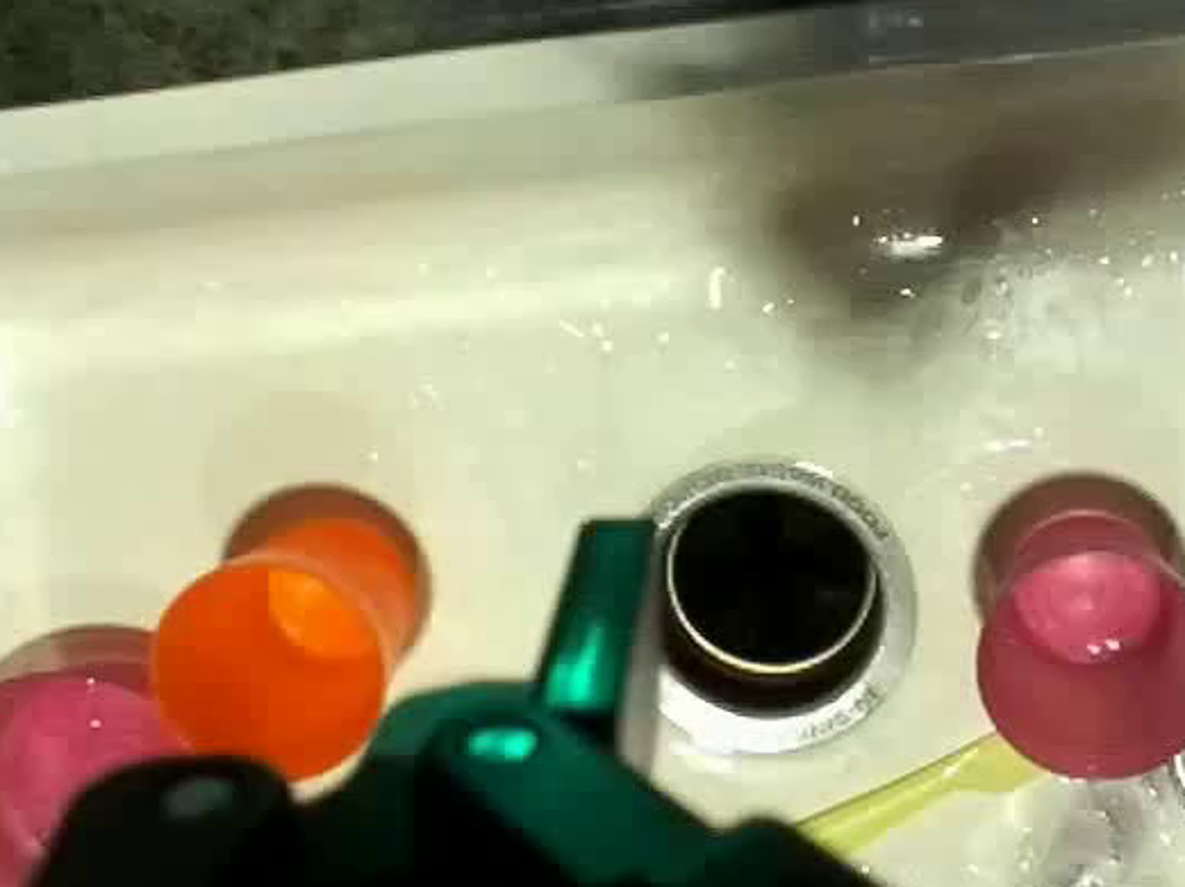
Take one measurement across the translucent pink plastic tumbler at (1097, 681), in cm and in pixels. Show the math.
Physical size ≈ 9.4 cm
Edge pixels: (1097, 506), (1097, 776)
Size in the image = 776 − 506 = 270 px
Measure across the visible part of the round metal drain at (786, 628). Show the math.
Physical size ≈ 10.8 cm
Edge pixels: (778, 462), (792, 749)
Size in the image = √((792 − 778)² + (749 − 462)²) = 287 px
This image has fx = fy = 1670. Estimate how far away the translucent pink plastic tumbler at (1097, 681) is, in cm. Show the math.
Distance from the camera = focal length × physical size / size in the image = 1670 × 9.4 / 270 = 58.1 cm
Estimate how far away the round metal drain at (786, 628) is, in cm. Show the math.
Distance from the camera = focal length × physical size / size in the image = 1670 × 10.8 / 287 = 62.8 cm
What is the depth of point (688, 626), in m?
0.622
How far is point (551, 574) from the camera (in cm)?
62.1
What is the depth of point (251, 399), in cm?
61.5
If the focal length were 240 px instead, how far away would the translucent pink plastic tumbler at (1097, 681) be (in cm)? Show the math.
Distance from the camera = focal length × physical size / size in the image = 240 × 9.4 / 270 = 8.4 cm
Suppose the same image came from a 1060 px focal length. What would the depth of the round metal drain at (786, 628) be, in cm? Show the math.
Distance from the camera = focal length × physical size / size in the image = 1060 × 10.8 / 287 = 39.9 cm
